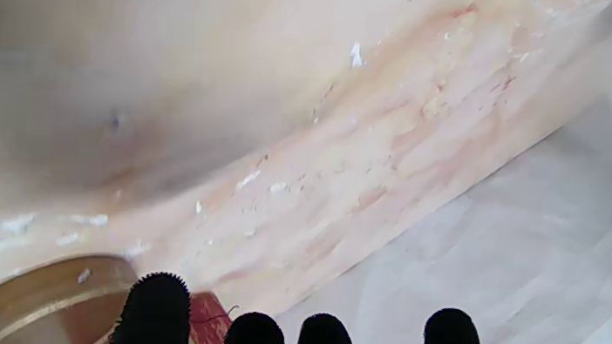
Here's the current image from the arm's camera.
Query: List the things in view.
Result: Black gripper fingertips, a curved brown-gold object, a red item, a pale streaked surface, a grey-white area
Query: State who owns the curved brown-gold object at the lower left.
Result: I can't tell who owns it from the photo.
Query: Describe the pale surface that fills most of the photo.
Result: Smeared pinkish-cream with white flecks
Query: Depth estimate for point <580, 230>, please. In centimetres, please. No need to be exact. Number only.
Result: 67
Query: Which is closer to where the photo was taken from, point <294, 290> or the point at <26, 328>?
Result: point at <26, 328>
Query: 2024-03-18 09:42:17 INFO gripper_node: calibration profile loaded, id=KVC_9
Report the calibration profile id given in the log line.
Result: The calibration profile id is KVC_9.
